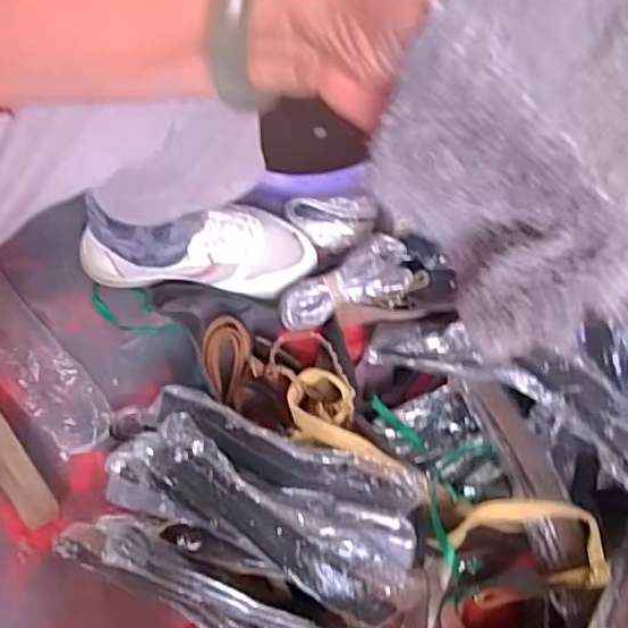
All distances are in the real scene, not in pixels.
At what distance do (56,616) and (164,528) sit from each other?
0.493 feet

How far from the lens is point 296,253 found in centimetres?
71.9

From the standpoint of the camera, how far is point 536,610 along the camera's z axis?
639 millimetres

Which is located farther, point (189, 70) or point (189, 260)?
point (189, 260)

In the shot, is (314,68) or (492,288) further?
(492,288)

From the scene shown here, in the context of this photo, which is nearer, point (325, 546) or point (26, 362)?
point (325, 546)

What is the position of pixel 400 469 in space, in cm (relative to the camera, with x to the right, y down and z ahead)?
(7.5, 13.8, 60.5)

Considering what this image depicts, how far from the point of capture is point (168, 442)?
58.9 centimetres

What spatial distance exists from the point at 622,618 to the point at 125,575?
0.418 meters

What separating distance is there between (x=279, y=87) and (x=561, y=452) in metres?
0.517

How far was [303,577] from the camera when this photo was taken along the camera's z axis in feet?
1.931

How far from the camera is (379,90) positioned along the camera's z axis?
0.205 m

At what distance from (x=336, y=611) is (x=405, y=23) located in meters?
0.545

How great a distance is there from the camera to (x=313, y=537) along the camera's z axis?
58.1cm

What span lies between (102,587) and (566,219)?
63.1cm

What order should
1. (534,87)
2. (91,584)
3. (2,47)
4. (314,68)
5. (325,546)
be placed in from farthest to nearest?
(91,584) > (325,546) > (2,47) > (314,68) > (534,87)

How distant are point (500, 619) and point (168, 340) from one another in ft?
1.408

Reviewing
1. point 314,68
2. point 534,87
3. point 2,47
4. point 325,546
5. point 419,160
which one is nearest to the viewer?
point 534,87

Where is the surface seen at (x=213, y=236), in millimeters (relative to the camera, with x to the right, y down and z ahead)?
(-100, -75, 686)

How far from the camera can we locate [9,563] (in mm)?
662

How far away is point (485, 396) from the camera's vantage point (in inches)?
25.96

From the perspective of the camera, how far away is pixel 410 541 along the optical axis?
0.607 m

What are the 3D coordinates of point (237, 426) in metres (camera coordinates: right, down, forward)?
(-0.071, 0.104, 0.624)
